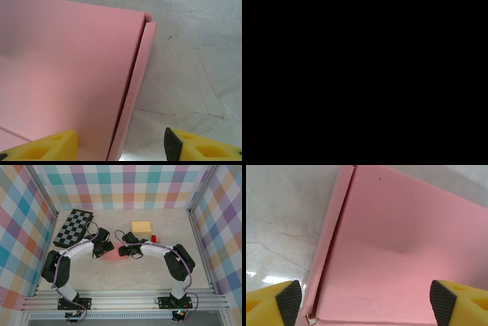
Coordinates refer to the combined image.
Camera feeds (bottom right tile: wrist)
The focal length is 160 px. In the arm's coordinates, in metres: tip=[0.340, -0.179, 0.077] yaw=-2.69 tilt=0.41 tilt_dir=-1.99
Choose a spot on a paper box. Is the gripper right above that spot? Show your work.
Paper box: at (407, 252)
Where the gripper would land: (349, 264)
Offset right in the picture ≈ 0.048 m
Offset up in the picture ≈ 0.006 m
Picture right, in the arm's axes = (cos(yaw), sin(yaw)) = (cos(-2.69), sin(-2.69)) = (-0.900, -0.436)
Picture up, in the arm's axes = (-sin(yaw), cos(yaw)) = (0.436, -0.900)
Move = offset right × picture right + offset up × picture up = 0.048 × (-0.900, -0.436) + 0.006 × (0.436, -0.900) = (-0.041, -0.026) m
Goal = tip + move = (0.340, -0.179) + (-0.041, -0.026) = (0.299, -0.205) m
Length of the move = √((-0.041)² + (-0.026)²) = 0.049 m
Lined up (within 0.02 m)? 0.049 ≥ 0.02, so no
